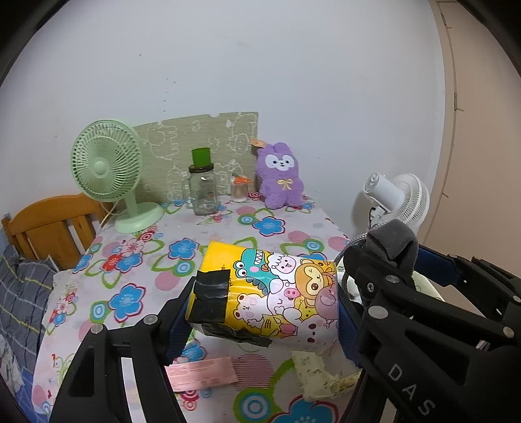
If a depth cutoff kept only the closer of the jar and the tissue pack, would the jar be cut out? Answer in JSON.
Answer: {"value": "yes"}
Pulled directly away from the camera, would the tissue pack lead the way ahead of the jar? Answer in JSON.
Answer: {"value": "no"}
